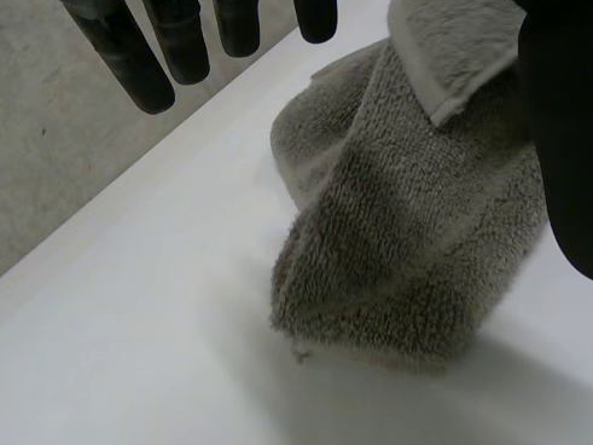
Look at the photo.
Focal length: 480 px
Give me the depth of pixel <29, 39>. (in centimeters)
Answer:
58.0 cm.
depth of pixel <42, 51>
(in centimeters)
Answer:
59.0 cm.
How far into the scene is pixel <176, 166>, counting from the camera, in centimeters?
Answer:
59.4 cm.
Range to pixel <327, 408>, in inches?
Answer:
11.5 in.
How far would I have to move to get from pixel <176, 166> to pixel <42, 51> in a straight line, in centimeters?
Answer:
21.1 cm.
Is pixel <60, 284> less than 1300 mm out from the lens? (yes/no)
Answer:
Yes.
